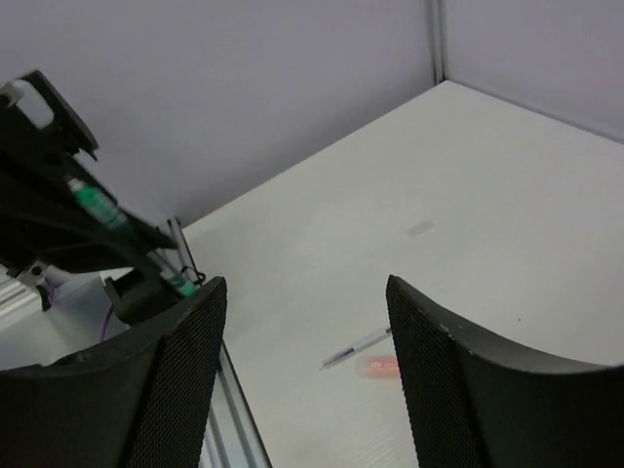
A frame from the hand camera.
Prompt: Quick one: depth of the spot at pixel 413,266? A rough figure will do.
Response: 56 centimeters.

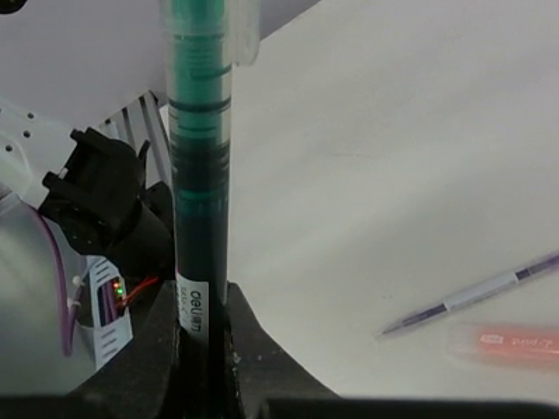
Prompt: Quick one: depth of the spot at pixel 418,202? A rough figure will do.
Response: 45 centimeters.

